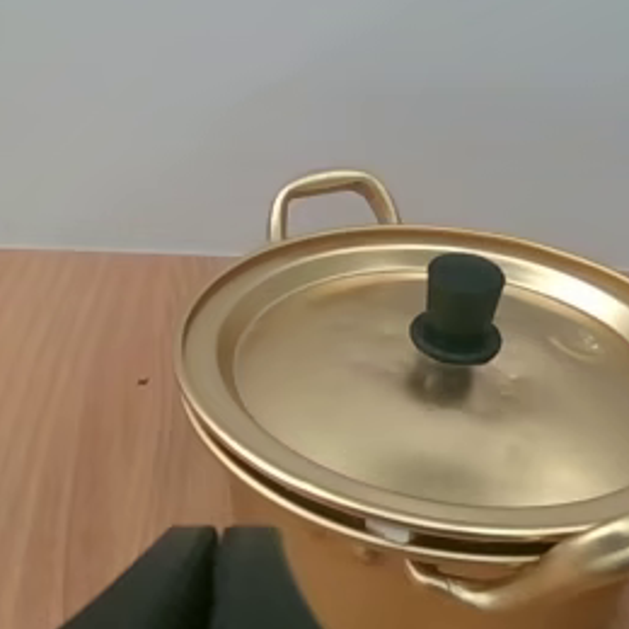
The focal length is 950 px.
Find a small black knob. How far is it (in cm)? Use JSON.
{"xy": [453, 306], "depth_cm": 27.4}
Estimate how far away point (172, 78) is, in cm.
44.7
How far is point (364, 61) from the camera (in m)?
0.445
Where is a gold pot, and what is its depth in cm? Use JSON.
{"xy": [463, 618], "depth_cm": 24.8}
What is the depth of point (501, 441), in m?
0.254
